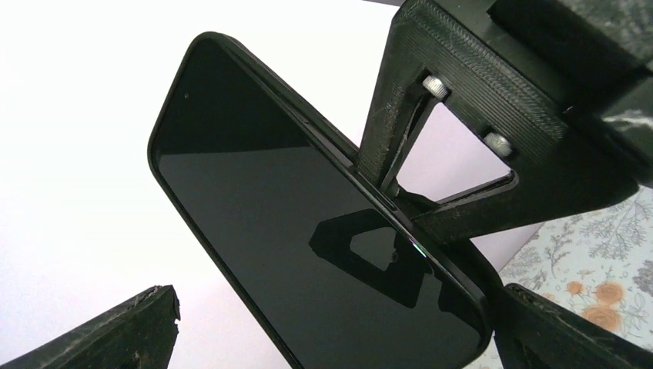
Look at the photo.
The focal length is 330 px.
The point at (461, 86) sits 7.7 cm from the camera.
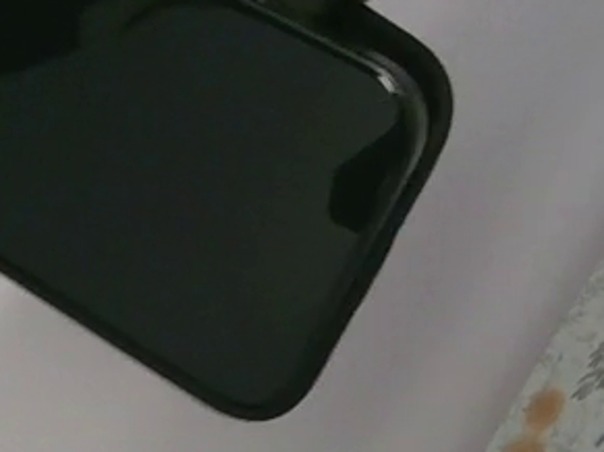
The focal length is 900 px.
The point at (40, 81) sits 16.8 cm from the camera.
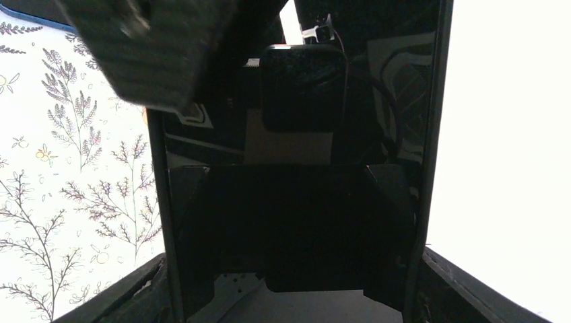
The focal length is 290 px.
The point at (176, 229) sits 7.9 cm from the camera.
